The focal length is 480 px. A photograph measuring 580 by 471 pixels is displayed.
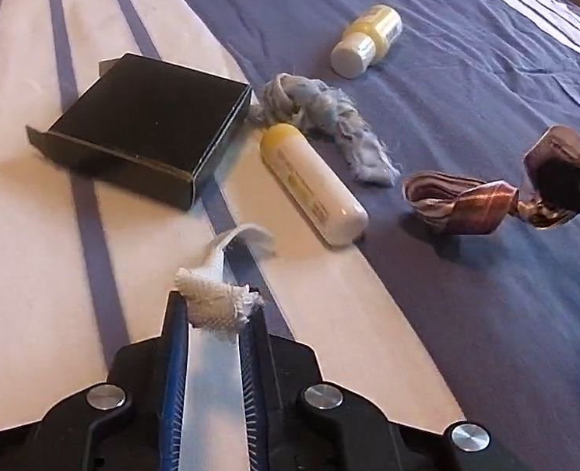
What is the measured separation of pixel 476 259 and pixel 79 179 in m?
0.174

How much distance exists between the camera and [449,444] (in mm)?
66

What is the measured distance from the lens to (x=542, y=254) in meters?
0.207

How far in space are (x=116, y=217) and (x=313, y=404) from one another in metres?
0.133

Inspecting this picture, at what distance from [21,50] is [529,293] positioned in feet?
1.031

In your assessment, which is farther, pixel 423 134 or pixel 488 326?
pixel 423 134

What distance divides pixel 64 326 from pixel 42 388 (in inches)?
0.94

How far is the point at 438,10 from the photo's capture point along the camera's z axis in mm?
435

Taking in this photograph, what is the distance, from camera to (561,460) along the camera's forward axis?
14.3cm

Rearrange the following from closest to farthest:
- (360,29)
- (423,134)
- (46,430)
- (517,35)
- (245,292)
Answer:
1. (46,430)
2. (245,292)
3. (423,134)
4. (360,29)
5. (517,35)

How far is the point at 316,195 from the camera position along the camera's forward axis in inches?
7.39

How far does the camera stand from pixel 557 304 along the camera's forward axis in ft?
0.620

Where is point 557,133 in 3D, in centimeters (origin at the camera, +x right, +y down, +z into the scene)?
(11.1, -3.8, 17.2)

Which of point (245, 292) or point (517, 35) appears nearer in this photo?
point (245, 292)

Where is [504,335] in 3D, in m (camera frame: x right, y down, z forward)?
(0.085, 0.040, 0.173)

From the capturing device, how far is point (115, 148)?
0.179m

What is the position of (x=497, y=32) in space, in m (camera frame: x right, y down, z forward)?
(0.224, -0.202, 0.436)

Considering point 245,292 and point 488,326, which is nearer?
point 245,292

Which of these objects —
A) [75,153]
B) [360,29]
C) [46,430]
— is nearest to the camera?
[46,430]

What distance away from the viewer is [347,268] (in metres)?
0.182

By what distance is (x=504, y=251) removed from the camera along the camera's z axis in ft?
0.666

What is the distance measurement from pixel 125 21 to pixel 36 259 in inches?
7.99

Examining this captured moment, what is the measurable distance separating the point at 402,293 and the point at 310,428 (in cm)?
11.1
